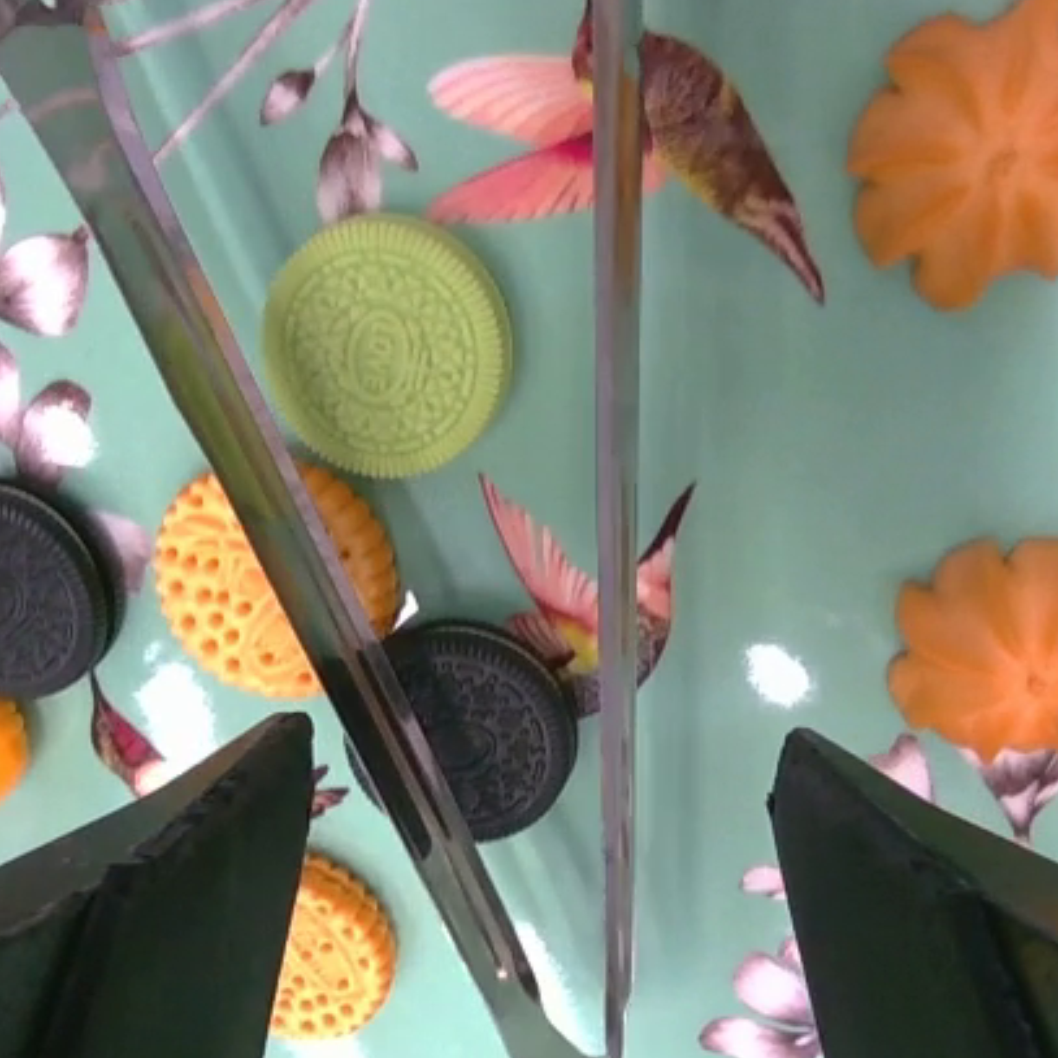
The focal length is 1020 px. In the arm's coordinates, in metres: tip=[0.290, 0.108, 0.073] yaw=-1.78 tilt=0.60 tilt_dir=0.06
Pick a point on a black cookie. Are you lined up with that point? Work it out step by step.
Black cookie: at (497, 718)
Spot straight below the gripper: (585, 642)
Error right in the image: about -0.015 m
Error up in the image: about -0.012 m
Image right, in the arm's axes = (cos(yaw), sin(yaw)) = (cos(-1.78), sin(-1.78)) = (-0.208, -0.978)
Image up, in the arm's axes = (-sin(yaw), cos(yaw)) = (0.978, -0.208)
Move = error right * image right + error up * image up = -0.015 * (-0.208, -0.978) + (-0.012) * (0.978, -0.208) = (-0.009, 0.017) m
Target = tip + move = (0.290, 0.108) + (-0.009, 0.017) = (0.281, 0.125) m
Length of the move = sqrt((-0.009)^2 + 0.017^2) = 0.019 m
Lined up (within 0.02 m)? 0.019 < 0.02, so yes
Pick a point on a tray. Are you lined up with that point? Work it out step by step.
Tray: at (861, 432)
Spot straight below the gripper: (585, 642)
Error right in the image: about 0.049 m
Error up in the image: about 0.041 m
Image right, in the arm's axes = (cos(yaw), sin(yaw)) = (cos(-1.78), sin(-1.78)) = (-0.208, -0.978)
Image up, in the arm's axes = (-sin(yaw), cos(yaw)) = (0.978, -0.208)
Move = error right * image right + error up * image up = 0.049 * (-0.208, -0.978) + 0.041 * (0.978, -0.208) = (0.030, -0.056) m
Target = tip + move = (0.290, 0.108) + (0.030, -0.056) = (0.320, 0.052) m
Length of the move = sqrt(0.030^2 + (-0.056)^2) = 0.064 m
Lined up (within 0.02 m)? 0.064 >= 0.02, so no
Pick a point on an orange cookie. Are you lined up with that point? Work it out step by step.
Orange cookie: at (341, 944)
Spot straight below the gripper: (585, 642)
Error right in the image: about -0.053 m
Error up in the image: about -0.070 m
Image right, in the arm's axes = (cos(yaw), sin(yaw)) = (cos(-1.78), sin(-1.78)) = (-0.208, -0.978)
Image up, in the arm's axes = (-sin(yaw), cos(yaw)) = (0.978, -0.208)
Move = error right * image right + error up * image up = -0.053 * (-0.208, -0.978) + (-0.070) * (0.978, -0.208) = (-0.057, 0.066) m
Target = tip + move = (0.290, 0.108) + (-0.057, 0.066) = (0.233, 0.174) m
Length of the move = sqrt((-0.057)^2 + 0.066^2) = 0.087 m
Lined up (within 0.02 m)? 0.087 >= 0.02, so no
